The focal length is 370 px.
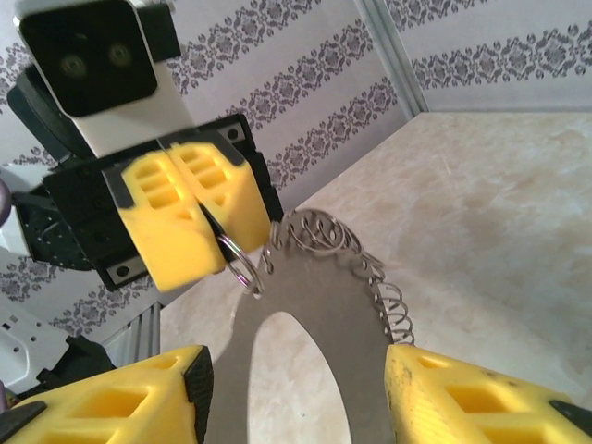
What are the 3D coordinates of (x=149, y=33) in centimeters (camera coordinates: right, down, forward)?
(-6.3, -8.3, 15.6)

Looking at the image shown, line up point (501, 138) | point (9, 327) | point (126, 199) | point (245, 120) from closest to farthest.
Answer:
point (126, 199), point (245, 120), point (9, 327), point (501, 138)

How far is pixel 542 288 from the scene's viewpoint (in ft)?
1.07

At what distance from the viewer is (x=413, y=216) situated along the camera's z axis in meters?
0.52

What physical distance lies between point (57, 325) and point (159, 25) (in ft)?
2.48

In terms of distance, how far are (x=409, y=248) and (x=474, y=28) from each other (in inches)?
16.06

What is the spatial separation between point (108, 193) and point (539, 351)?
0.33 m

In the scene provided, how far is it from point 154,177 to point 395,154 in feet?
2.10

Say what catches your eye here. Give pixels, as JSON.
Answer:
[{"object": "hoop", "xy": [319, 288]}]

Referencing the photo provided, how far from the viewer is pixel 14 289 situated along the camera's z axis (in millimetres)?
676

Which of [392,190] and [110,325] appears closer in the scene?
[392,190]

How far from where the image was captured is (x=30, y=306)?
0.69 metres

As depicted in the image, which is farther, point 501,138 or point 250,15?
point 250,15

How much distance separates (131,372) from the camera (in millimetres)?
75

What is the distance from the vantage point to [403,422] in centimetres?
8.0

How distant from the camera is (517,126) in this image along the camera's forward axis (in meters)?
0.56

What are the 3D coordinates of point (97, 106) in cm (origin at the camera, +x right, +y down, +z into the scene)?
(-8.5, -5.1, 15.5)

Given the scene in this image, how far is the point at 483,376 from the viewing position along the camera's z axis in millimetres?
72
